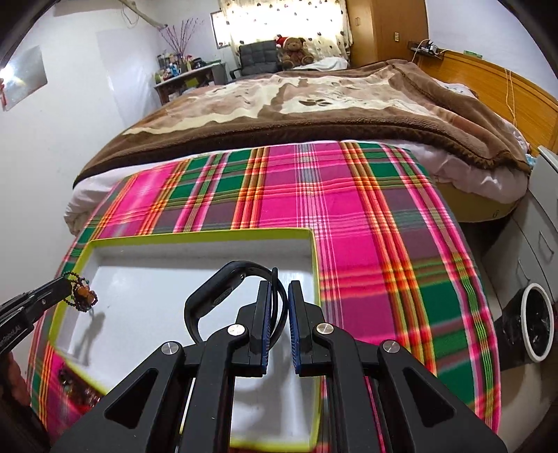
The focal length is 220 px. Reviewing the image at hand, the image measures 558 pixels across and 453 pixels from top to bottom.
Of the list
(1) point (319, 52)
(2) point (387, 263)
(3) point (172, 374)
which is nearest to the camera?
(3) point (172, 374)

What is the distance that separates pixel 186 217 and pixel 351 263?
19.6cm

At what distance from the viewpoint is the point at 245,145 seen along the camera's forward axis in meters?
0.448

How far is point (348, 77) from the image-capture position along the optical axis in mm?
1139

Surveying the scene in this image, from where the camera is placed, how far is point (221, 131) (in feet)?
1.488

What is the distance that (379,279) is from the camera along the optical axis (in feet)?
0.520

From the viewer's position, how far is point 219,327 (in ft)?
0.493

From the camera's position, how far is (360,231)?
7.66 inches

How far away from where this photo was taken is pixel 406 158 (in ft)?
0.856

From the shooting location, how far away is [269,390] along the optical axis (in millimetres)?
115

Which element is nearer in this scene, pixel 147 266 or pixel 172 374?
pixel 172 374

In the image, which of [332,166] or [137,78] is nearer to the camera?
[332,166]

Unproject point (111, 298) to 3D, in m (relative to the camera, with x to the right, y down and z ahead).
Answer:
(-0.183, 0.071, 0.176)

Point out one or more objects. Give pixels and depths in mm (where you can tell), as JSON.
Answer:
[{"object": "round bin", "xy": [537, 320]}, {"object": "black wristband", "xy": [223, 289], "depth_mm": 123}, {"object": "grey cabinet", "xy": [537, 237]}]

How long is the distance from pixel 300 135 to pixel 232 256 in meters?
0.341

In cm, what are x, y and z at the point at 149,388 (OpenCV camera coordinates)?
(-4.0, 4.8, 4.5)

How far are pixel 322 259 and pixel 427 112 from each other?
869mm

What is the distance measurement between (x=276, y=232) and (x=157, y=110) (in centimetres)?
123.3
